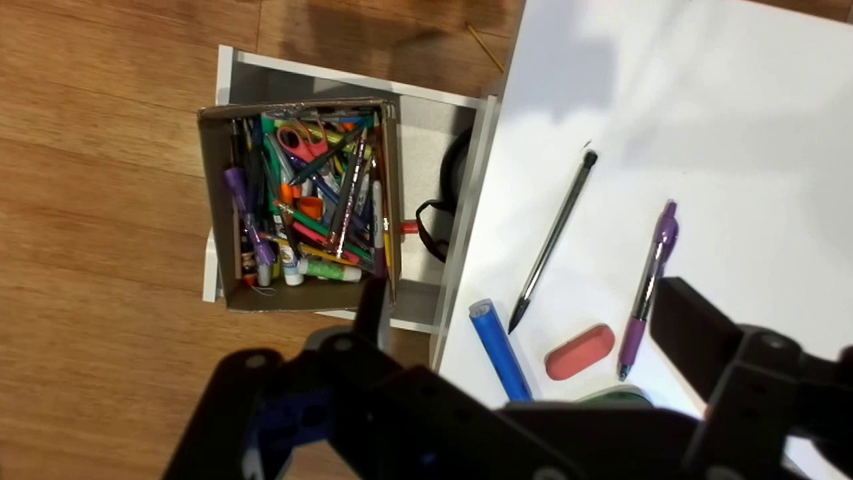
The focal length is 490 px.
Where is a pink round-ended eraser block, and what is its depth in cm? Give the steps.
Position in the image: (588, 347)
Edges: (546, 372), (613, 333)
Span in the image = √((613 - 546)² + (372 - 333)²) = 78 px
Physical span ≈ 5.9 cm
Distance from the camera = focal length · physical span / span in the image = 490 · 5.9 / 78 = 37.1 cm
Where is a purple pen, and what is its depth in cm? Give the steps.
Position in the image: (664, 237)
Edges: (623, 380), (674, 203)
Span in the image = √((674 - 623)² + (380 - 203)²) = 184 px
Physical span ≈ 14.3 cm
Distance from the camera = focal length · physical span / span in the image = 490 · 14.3 / 184 = 38.1 cm
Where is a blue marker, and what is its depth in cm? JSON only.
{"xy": [481, 311], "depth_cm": 36.6}
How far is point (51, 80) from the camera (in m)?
1.06
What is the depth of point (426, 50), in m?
1.03
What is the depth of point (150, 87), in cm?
106.3
